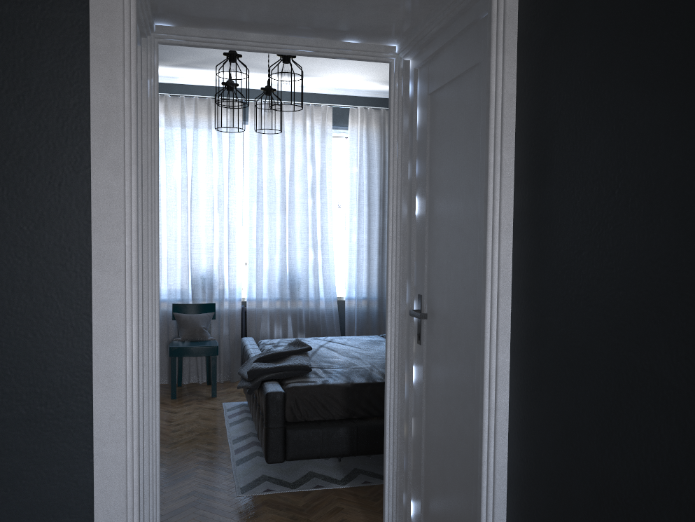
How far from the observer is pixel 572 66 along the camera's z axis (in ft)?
4.97

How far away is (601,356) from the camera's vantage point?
4.57 ft

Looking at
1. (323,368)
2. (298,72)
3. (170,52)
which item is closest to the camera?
(323,368)

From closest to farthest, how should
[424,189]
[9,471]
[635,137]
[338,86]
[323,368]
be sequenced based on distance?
1. [635,137]
2. [9,471]
3. [424,189]
4. [323,368]
5. [338,86]

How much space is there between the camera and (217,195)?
239 inches

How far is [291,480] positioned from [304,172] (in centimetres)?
341

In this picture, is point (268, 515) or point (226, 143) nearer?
point (268, 515)

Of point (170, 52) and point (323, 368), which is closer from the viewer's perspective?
point (323, 368)

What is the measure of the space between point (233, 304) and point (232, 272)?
31 centimetres

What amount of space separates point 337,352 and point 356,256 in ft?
7.16

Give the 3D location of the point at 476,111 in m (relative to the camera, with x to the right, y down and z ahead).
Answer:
(0.44, -0.50, 2.10)

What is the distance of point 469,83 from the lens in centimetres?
216

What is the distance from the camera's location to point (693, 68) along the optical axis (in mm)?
1143

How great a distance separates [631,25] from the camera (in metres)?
1.31

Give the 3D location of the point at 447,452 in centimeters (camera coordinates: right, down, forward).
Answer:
(38, 72, 232)

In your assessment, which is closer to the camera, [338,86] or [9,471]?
[9,471]

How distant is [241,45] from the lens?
2.55 meters

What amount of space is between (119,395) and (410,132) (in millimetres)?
1661

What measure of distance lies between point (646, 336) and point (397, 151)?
163 centimetres

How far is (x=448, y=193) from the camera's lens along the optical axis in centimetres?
233

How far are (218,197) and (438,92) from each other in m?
3.94

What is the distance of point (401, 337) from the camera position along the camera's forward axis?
2709mm

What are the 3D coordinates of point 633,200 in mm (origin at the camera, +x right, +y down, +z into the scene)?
(596, -126, 1298)
